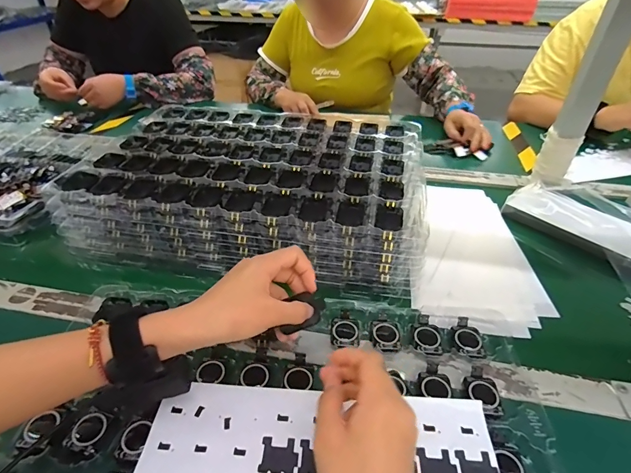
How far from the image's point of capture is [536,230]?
595mm

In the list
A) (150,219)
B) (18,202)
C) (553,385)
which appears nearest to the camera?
(553,385)

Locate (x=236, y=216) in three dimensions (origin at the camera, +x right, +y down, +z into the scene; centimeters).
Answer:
(-9.7, -2.4, 44.2)

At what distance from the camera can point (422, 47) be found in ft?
3.095

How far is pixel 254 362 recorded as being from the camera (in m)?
0.384

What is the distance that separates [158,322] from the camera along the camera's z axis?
0.918ft

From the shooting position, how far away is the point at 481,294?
1.573 feet

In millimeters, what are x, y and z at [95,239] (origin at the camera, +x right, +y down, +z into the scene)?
(-311, 5, 508)

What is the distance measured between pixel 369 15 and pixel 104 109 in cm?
74.9

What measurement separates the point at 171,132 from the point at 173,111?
8.8 cm

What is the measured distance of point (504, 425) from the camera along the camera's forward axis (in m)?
0.329

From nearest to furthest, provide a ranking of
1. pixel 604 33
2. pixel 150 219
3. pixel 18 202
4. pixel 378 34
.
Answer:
pixel 150 219 → pixel 604 33 → pixel 18 202 → pixel 378 34

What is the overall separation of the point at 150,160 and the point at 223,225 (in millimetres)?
185

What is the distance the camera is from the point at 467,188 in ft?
2.292

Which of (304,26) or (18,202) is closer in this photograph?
(18,202)

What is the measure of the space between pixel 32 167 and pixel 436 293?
725 mm

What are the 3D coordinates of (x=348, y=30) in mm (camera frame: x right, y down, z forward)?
(86, -528, 920)

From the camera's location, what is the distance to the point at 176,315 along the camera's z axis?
28.7 centimetres

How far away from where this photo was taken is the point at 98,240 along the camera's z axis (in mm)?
507

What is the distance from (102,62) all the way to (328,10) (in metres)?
0.753

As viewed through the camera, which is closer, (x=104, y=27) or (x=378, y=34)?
(x=378, y=34)

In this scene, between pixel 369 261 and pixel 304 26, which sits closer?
pixel 369 261

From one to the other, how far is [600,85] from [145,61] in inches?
45.94
